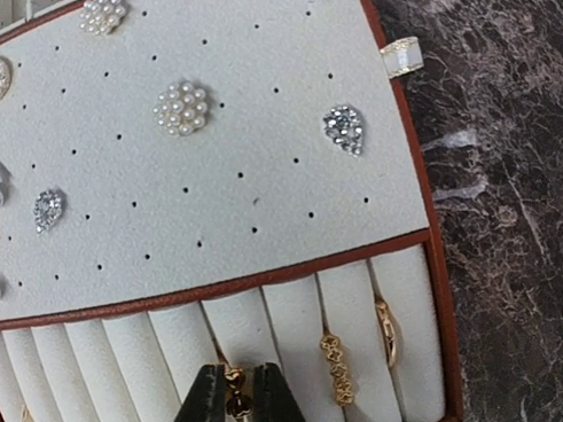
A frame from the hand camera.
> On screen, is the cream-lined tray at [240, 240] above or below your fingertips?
Above.
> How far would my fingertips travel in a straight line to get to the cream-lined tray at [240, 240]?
About 4 centimeters.
